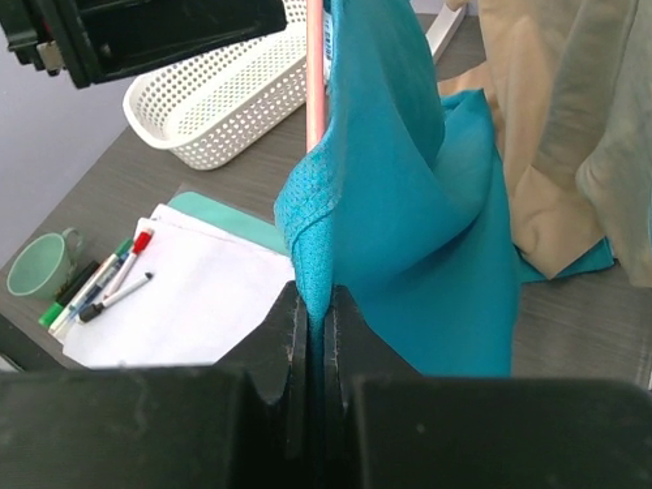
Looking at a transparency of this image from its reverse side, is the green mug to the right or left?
right

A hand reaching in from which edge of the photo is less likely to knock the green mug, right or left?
right

